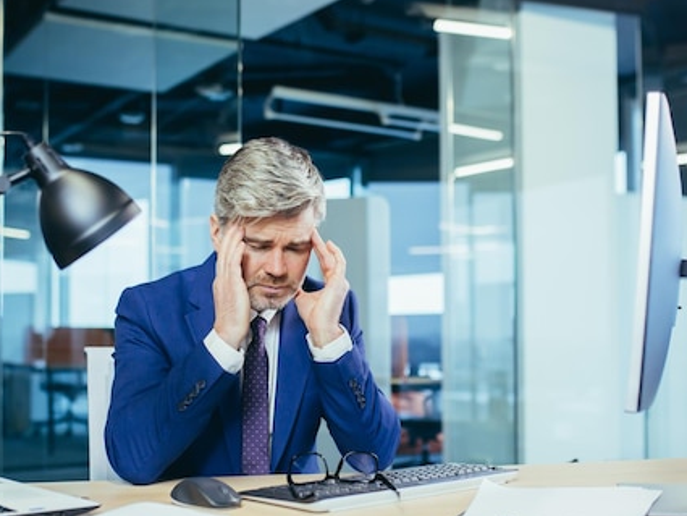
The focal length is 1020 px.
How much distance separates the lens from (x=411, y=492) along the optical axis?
70.3 inches

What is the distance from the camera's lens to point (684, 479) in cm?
206

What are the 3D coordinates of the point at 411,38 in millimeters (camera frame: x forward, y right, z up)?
(7866, 516, 1678)

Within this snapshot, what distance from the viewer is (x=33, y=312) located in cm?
685

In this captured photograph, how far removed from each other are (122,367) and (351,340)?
0.50 meters

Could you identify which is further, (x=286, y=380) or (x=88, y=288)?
(x=88, y=288)

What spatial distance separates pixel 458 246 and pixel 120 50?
3.05 meters

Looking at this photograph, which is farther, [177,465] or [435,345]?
[435,345]

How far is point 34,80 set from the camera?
761 cm

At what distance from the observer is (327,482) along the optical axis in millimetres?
1798

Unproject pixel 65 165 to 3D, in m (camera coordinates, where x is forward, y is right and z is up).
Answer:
(1.51, -0.41, 0.14)

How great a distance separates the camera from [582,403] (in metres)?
5.41

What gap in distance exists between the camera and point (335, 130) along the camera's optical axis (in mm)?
9783

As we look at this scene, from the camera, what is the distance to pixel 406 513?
1.65 metres

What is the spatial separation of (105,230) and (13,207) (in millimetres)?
5818

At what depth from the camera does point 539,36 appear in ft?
18.0

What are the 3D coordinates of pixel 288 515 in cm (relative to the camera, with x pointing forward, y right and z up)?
(162, -9, -41)

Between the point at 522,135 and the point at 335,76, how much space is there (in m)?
3.61

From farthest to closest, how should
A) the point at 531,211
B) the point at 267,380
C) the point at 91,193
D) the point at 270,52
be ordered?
1. the point at 270,52
2. the point at 531,211
3. the point at 267,380
4. the point at 91,193

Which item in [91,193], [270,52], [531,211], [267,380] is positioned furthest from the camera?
[270,52]

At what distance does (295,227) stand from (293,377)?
0.33 m

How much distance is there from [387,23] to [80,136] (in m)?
2.48

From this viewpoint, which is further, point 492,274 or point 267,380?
point 492,274
